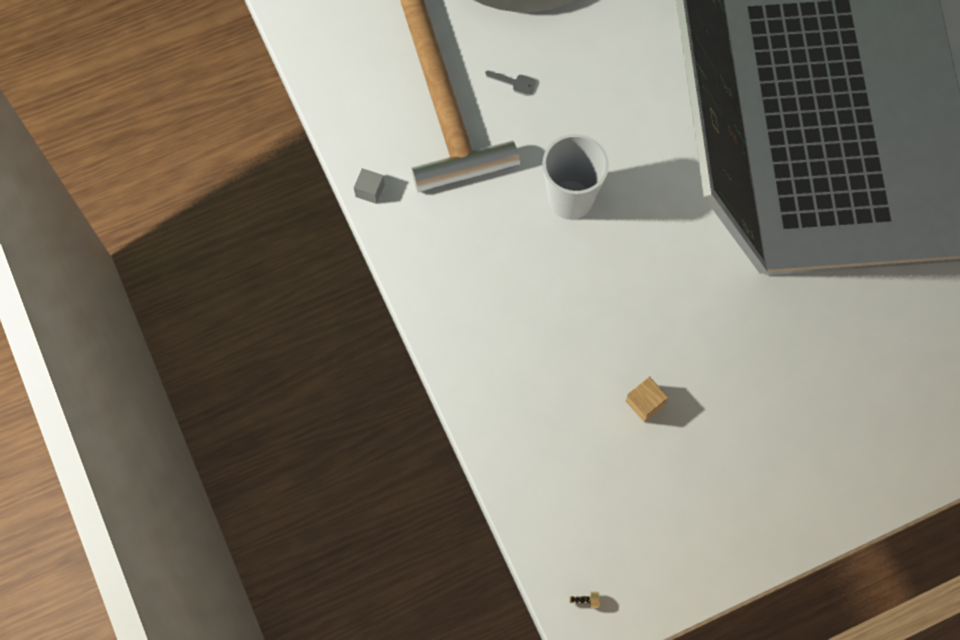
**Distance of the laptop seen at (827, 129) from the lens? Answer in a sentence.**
The camera depth at the laptop seen at (827, 129) is 147 cm.

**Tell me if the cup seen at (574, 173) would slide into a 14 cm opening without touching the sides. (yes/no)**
Yes.

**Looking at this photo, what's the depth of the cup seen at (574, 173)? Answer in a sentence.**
The cup seen at (574, 173) is at a depth of 144 cm.

